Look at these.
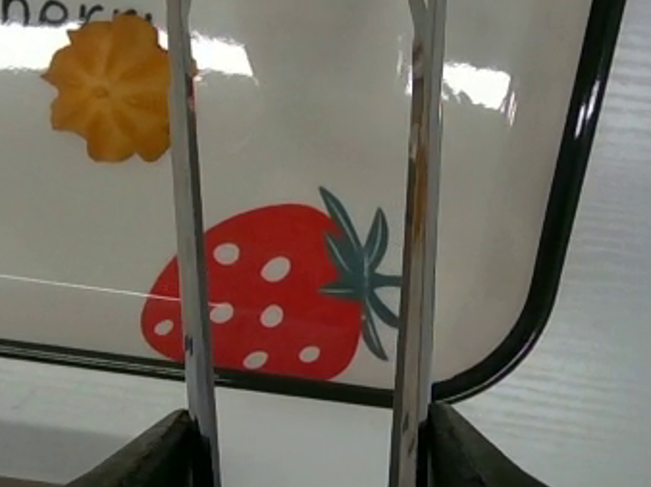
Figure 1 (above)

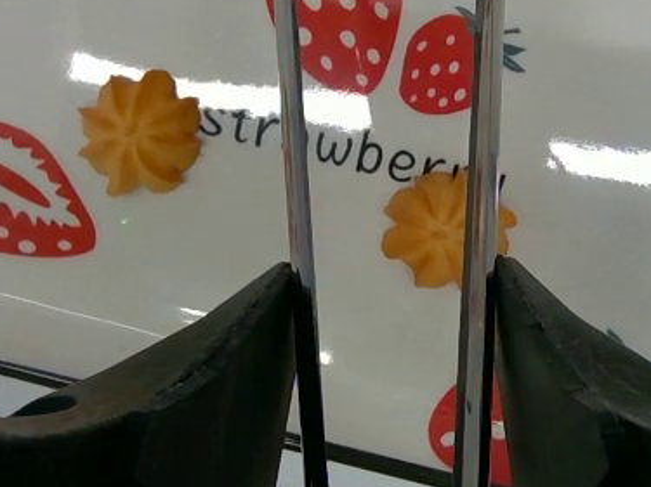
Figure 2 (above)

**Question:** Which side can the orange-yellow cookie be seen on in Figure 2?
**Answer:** Left

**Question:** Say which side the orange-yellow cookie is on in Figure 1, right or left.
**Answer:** Left

